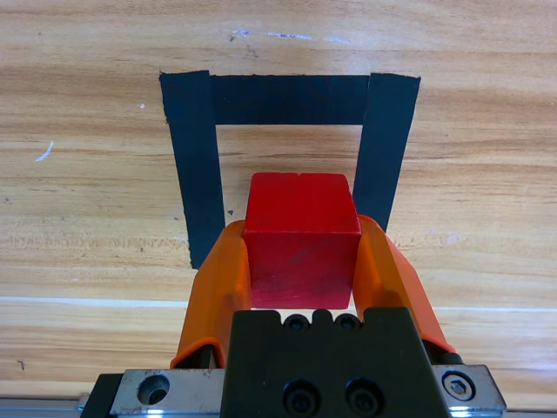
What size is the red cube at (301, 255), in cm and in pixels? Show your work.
Physical size ≈ 5.3 cm
Endpoints: (301, 307), (303, 173)
Size in pixels = sqrt((303 - 301)^2 + (307 - 173)^2) = 134 px
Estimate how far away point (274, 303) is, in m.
0.133
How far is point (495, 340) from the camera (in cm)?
21.9
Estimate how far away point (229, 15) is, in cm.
12.3
